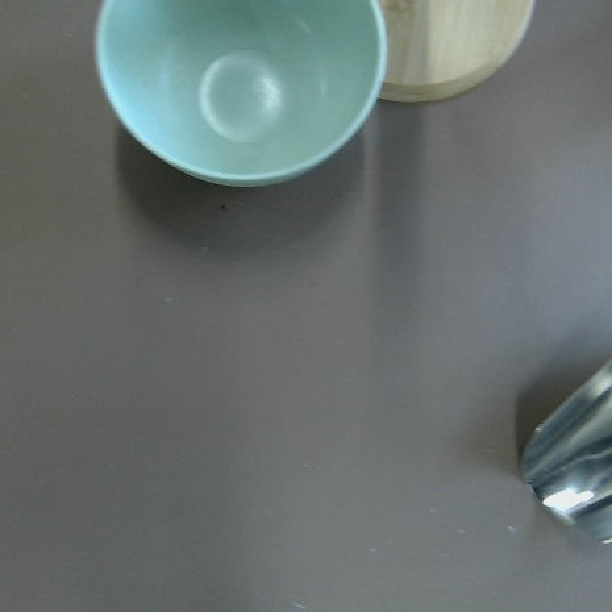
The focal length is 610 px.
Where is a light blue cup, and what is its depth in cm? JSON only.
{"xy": [241, 91], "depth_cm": 33.0}
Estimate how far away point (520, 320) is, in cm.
33.5
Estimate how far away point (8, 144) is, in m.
0.32
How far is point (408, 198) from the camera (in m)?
0.34
